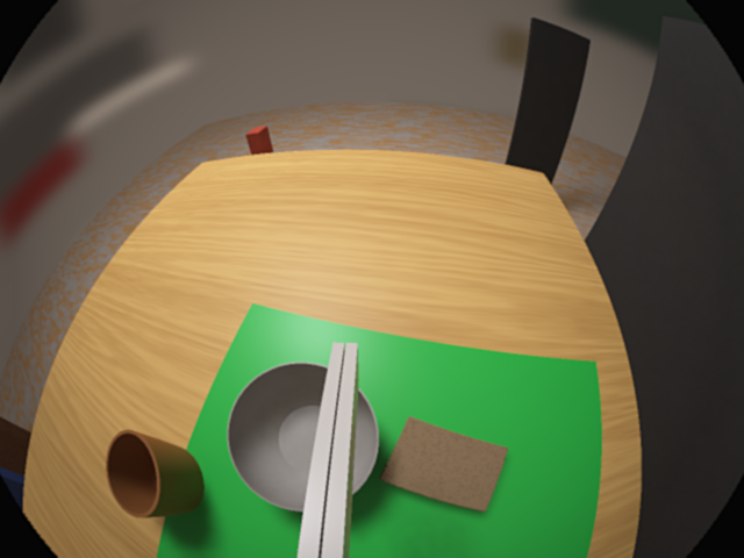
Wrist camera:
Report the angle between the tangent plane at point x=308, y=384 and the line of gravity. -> 34 deg
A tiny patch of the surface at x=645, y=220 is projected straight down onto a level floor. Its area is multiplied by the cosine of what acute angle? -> 90 deg
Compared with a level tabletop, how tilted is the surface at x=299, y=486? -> 48 deg
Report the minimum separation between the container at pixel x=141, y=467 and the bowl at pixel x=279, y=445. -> 7 centimeters
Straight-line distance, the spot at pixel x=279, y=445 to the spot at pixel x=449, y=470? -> 15 centimeters
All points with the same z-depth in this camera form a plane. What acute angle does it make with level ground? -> 39 deg
